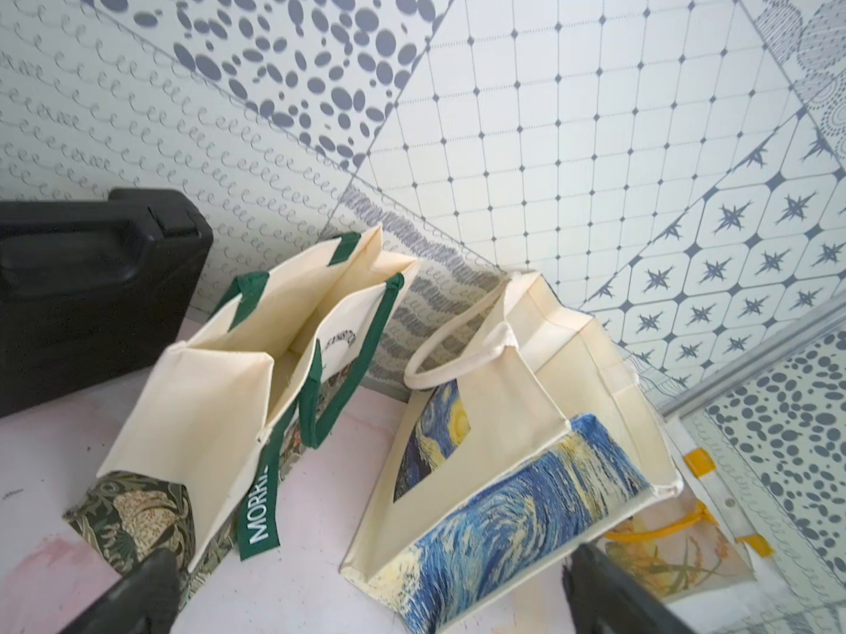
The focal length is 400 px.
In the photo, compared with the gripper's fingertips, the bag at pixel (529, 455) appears higher.
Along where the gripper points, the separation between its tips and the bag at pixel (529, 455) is 180 millimeters.
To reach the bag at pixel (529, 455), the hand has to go right.
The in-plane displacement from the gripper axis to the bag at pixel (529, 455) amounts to 122 millimeters to the right and 127 millimeters down.
